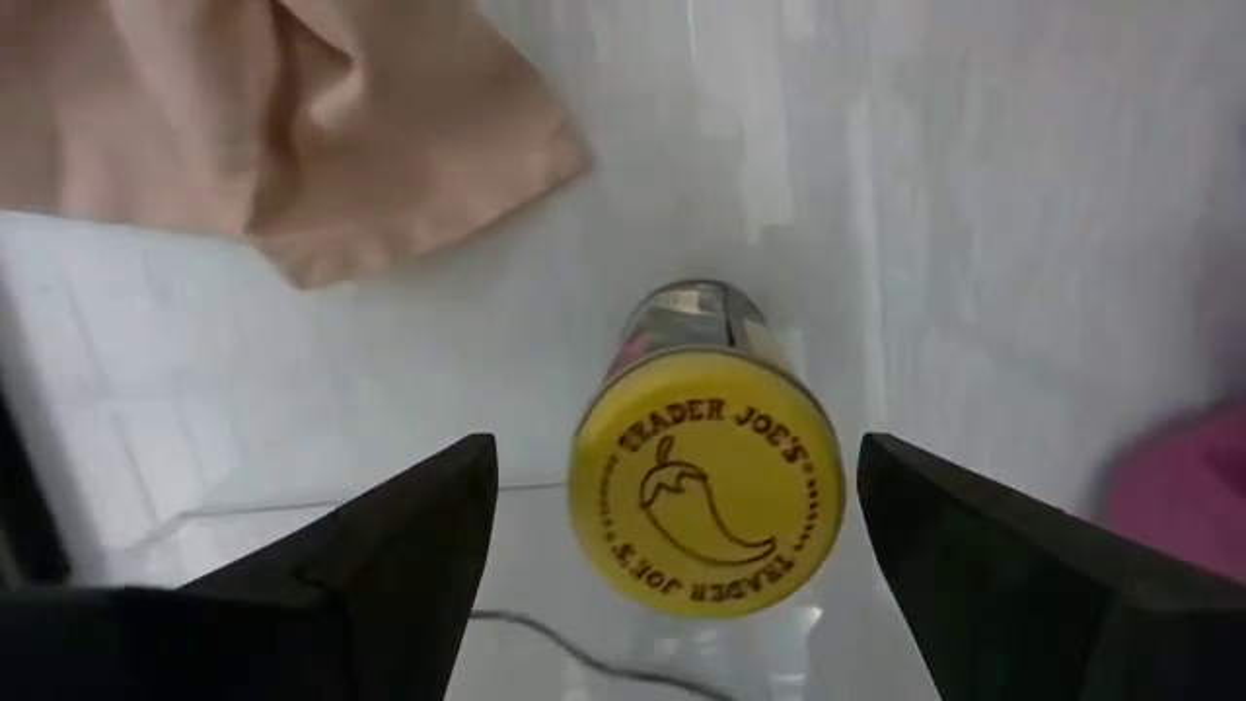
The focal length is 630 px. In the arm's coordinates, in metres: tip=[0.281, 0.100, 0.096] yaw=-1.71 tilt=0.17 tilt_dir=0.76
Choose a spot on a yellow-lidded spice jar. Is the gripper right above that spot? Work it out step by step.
Yellow-lidded spice jar: pixel (711, 485)
Spot straight below the gripper: (686, 461)
Gap right in the picture ≈ 0.005 m
Gap up in the picture ≈ -0.005 m
Picture right, in the arm's axes = (cos(yaw), sin(yaw)) = (cos(-1.71), sin(-1.71)) = (-0.139, -0.990)
Picture up, in the arm's axes = (-sin(yaw), cos(yaw)) = (0.990, -0.139)
Move = gap right × picture right + gap up × picture up = 0.005 × (-0.139, -0.990) + (-0.005) × (0.990, -0.139) = (-0.006, -0.004) m
New position = tip + move = (0.281, 0.100) + (-0.006, -0.004) = (0.275, 0.096) m
Length of the move = √((-0.006)² + (-0.004)²) = 0.007 m
Lined up (within 0.02 m)? 0.007 < 0.02, so yes
